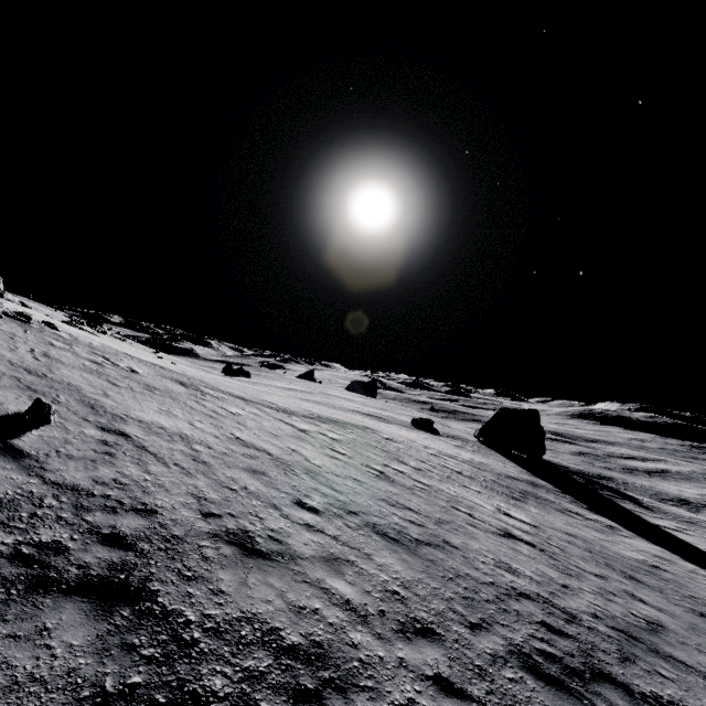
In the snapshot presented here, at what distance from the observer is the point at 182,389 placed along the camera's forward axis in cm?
1816

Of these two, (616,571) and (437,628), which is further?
(616,571)

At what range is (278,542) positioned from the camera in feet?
25.1

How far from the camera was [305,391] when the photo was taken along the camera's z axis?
61.2m

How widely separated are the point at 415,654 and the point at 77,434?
9.40 m

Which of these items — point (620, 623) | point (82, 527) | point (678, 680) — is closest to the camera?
point (82, 527)

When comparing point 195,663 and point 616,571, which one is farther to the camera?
point 616,571

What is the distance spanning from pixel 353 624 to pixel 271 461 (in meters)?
6.82

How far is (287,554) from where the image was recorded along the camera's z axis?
7328mm

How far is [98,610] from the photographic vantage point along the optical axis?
15.6 feet

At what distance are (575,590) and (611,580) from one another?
3215 millimetres

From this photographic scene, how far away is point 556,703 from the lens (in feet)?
19.3

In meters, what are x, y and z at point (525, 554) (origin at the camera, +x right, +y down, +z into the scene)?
(5.77, 6.73, 11.80)

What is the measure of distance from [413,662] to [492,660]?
69.9 inches

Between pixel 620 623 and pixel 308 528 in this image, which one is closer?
pixel 308 528

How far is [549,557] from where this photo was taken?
1227cm

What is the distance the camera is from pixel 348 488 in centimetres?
1223

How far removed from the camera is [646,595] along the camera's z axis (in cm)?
1216

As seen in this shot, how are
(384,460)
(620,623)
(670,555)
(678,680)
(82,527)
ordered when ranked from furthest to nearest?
(670,555)
(384,460)
(620,623)
(678,680)
(82,527)

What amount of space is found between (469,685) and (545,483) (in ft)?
95.1

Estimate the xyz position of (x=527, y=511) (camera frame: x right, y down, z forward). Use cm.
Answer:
(897, 812, 1811)

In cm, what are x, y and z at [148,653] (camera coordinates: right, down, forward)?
(-256, 377, 442)

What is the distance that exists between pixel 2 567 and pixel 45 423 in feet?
16.4
